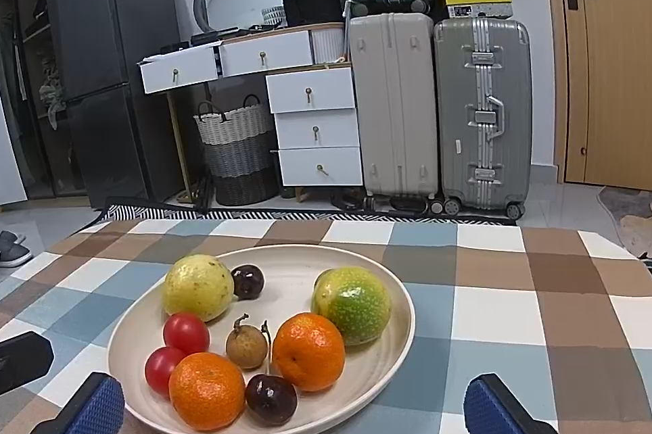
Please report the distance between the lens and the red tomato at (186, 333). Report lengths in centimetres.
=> Its depth is about 24.8 centimetres.
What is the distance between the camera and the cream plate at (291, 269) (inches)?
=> 13.2 inches or so.
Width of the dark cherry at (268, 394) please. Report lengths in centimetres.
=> My estimate is 2.6 centimetres.
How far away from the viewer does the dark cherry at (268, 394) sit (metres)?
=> I'd estimate 0.199 metres.
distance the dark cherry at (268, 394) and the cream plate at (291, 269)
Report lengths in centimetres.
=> That's roughly 15.0 centimetres.
